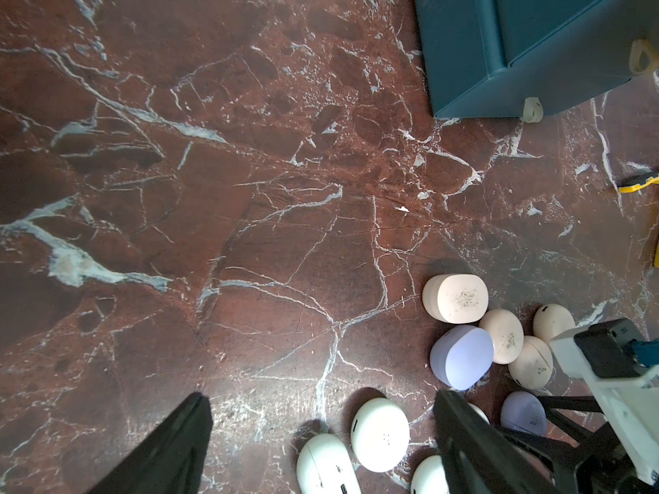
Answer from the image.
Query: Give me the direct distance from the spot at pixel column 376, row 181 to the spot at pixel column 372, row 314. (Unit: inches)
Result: 4.4 in
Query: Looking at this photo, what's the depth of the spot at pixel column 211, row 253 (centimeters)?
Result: Maybe 19.7 cm.
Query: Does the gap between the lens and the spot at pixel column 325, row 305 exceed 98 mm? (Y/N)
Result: Y
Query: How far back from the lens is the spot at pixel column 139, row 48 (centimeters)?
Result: That's 18.7 cm.
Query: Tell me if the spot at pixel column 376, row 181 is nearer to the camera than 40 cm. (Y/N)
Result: Y
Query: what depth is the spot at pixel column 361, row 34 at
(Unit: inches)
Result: Roughly 10.0 in.
